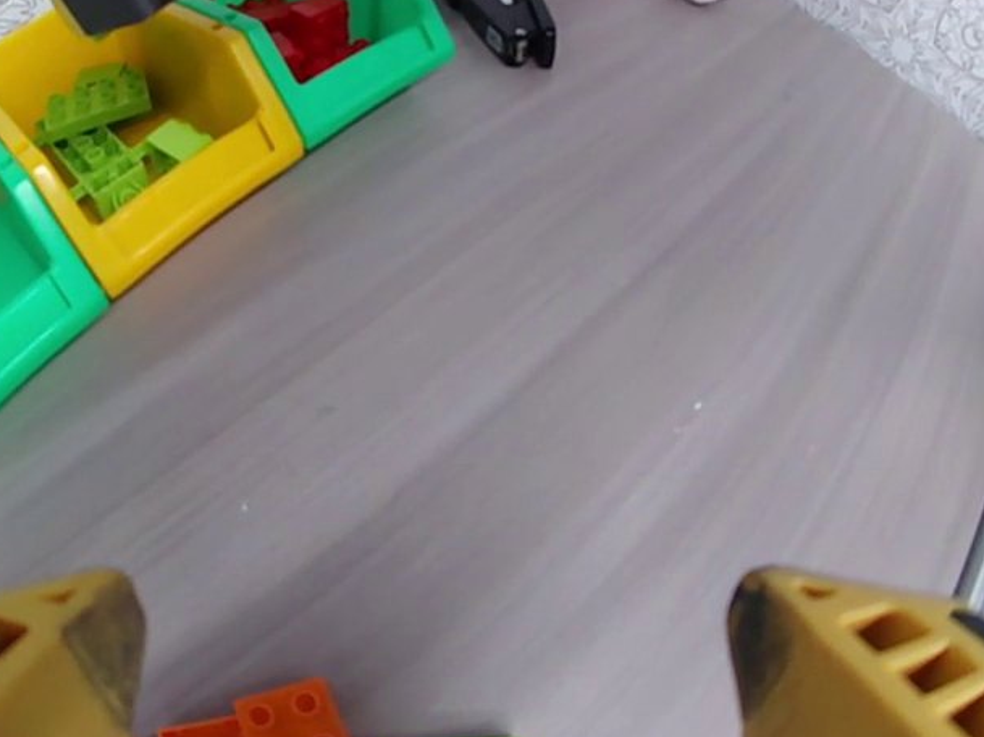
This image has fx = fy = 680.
**Question:** If a visual-servo error is the orange brick at [294, 732]'s pixel position minus the black stapler's, does the x part of that error point left or right?
A: left
B: right
**Answer:** A

**Question:** Suppose a coordinate system puts the orange brick at [294, 732] at a higher x than the black stapler. Toward which image side, left or right, does x increase?
A: right
B: left
**Answer:** B

**Question:** Dragging the yellow bin at [209, 81] to the right in the image: toward the centre or away from the centre?
A: away from the centre
B: toward the centre
**Answer:** B

**Question:** Discarding the one that sits lower in the picture, which of the orange brick at [294, 732] or the black stapler is kept?
A: the black stapler
B: the orange brick
**Answer:** A

**Question:** Is the sign of range_to(the black stapler) minus range_to(the orange brick at [294, 732]) negative or positive?
A: negative
B: positive
**Answer:** B

**Question:** Relative to the yellow bin at [209, 81], is steering to the left a move away from or toward it?
A: away from
B: toward
**Answer:** B

